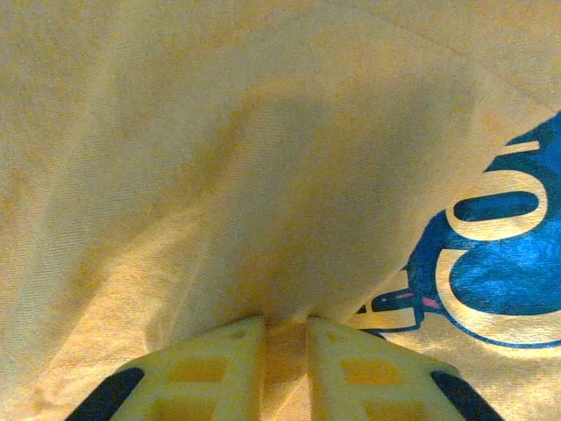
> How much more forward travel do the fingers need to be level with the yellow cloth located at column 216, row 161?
approximately 2.1 cm
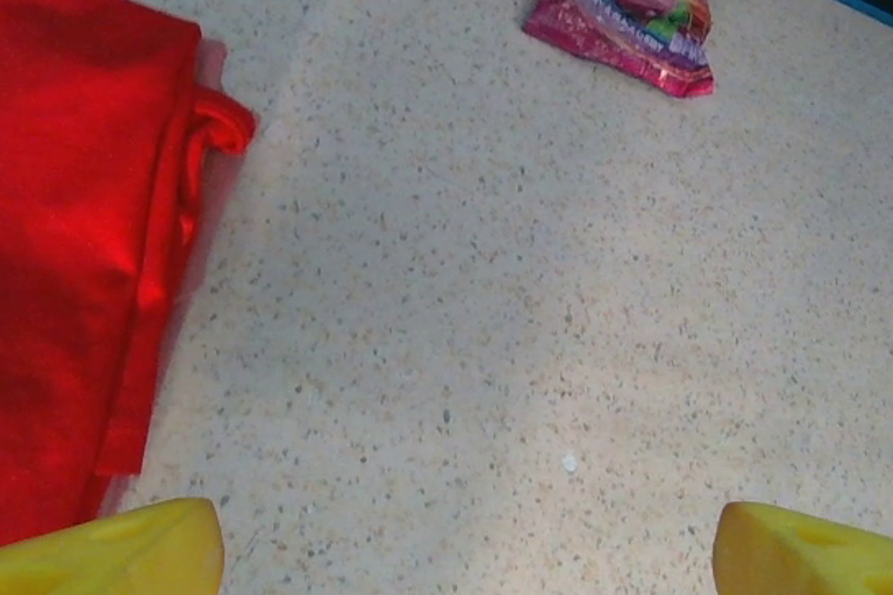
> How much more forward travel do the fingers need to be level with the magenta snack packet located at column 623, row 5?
approximately 35.7 cm
